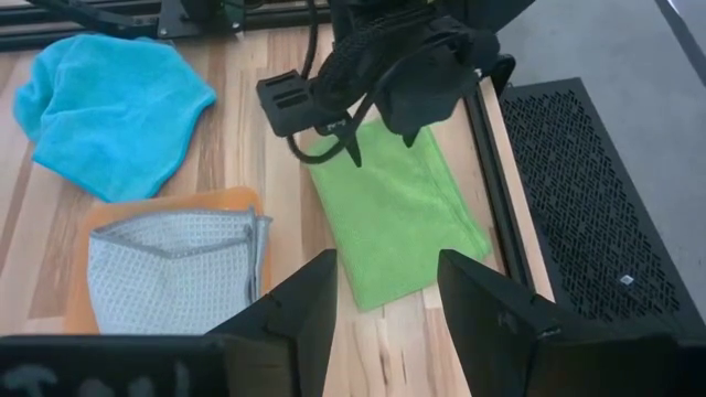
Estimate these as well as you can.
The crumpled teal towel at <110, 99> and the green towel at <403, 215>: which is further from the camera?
crumpled teal towel
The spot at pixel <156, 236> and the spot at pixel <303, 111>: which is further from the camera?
spot at pixel <156, 236>
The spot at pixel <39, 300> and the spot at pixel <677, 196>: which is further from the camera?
spot at pixel <677, 196>
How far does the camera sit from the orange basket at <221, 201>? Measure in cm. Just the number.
39.2
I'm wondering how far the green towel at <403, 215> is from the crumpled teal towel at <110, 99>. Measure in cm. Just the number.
43.0
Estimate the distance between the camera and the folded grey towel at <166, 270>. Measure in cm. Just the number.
37.5
